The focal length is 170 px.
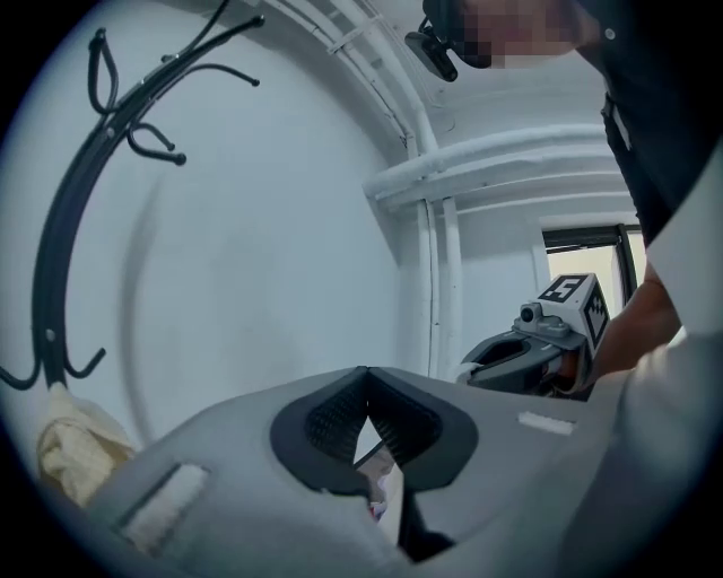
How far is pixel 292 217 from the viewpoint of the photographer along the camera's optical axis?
697mm

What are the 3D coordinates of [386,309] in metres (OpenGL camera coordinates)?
(0.175, -0.185, -1.269)

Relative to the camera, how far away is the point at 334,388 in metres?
0.078

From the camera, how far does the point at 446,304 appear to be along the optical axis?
1051mm

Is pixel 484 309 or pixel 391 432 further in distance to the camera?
pixel 484 309

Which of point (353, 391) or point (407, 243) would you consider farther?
point (407, 243)

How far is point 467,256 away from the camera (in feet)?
3.797

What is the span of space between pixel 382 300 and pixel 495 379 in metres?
1.117

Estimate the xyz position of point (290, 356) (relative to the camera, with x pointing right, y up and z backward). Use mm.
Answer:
(-304, -297, -655)

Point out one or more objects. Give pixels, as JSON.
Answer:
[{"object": "black coat rack", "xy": [68, 215]}]

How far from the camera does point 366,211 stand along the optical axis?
3.776 ft

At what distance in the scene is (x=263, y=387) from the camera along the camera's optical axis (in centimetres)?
54.7

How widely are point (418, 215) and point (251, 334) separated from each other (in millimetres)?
1256

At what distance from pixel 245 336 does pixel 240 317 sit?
0.072 metres

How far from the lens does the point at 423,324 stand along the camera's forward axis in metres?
1.078

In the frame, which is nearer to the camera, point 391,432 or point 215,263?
point 391,432

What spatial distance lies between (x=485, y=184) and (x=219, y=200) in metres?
1.397

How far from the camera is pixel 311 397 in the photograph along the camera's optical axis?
67 millimetres
